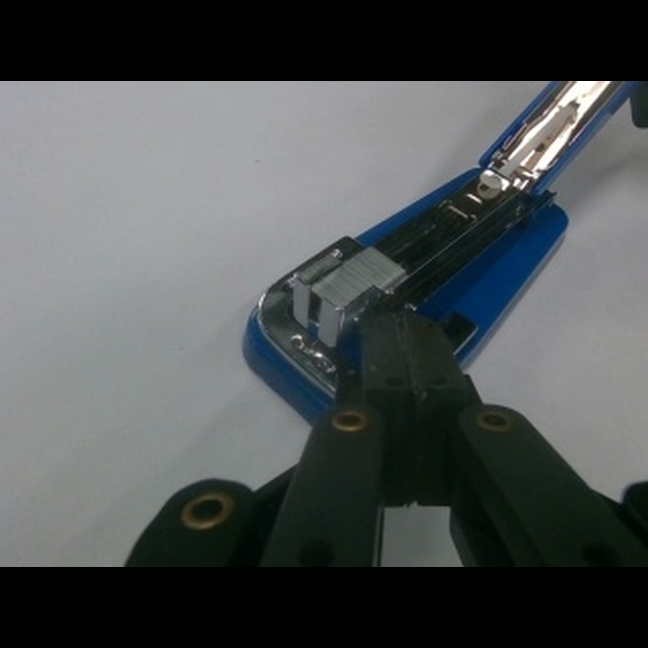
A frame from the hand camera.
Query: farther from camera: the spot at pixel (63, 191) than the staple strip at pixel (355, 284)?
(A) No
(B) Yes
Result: B
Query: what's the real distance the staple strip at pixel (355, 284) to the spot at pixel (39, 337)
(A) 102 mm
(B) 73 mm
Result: A
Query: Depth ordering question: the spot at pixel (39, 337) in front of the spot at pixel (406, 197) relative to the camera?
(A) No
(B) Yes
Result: B
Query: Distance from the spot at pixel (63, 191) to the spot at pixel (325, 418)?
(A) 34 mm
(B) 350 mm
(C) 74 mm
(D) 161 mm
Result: D
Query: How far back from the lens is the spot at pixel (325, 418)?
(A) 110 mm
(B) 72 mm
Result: B
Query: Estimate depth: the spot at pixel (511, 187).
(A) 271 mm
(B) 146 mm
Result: B
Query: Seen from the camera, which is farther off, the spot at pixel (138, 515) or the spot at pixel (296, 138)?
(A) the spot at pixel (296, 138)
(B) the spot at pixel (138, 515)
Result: A
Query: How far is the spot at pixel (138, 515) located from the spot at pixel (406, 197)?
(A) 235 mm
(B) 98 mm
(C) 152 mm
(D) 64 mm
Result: C
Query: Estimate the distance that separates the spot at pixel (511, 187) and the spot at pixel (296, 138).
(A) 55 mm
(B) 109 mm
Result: B
